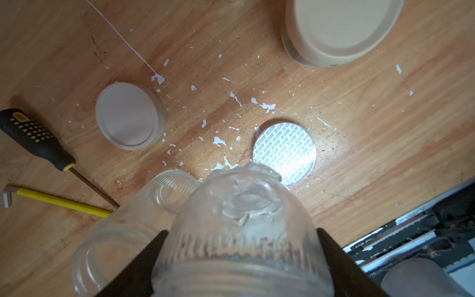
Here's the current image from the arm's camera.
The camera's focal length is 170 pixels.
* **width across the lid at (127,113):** 8.0 centimeters.
